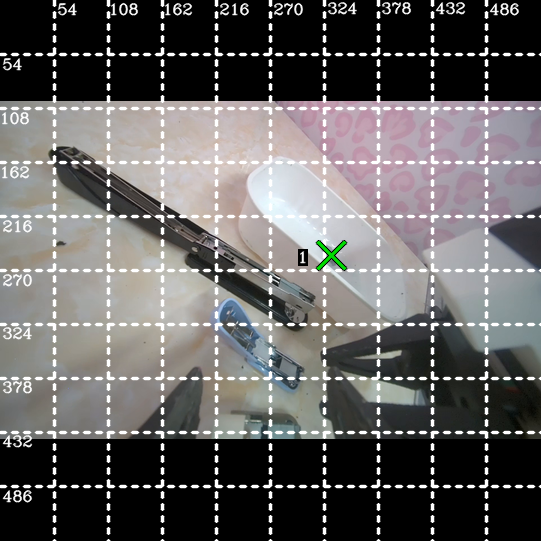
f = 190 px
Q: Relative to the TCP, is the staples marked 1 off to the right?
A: Yes
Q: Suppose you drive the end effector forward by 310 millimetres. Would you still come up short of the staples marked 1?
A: No
